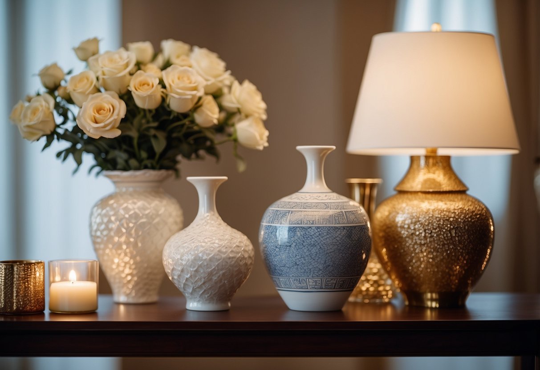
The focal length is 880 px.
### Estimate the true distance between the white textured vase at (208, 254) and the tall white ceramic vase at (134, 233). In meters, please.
0.17 metres

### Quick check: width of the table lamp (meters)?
0.27 metres

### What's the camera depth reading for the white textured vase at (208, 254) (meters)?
1.41 metres

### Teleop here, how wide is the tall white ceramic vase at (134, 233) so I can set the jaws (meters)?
0.15 metres

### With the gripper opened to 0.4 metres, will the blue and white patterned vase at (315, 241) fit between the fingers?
yes

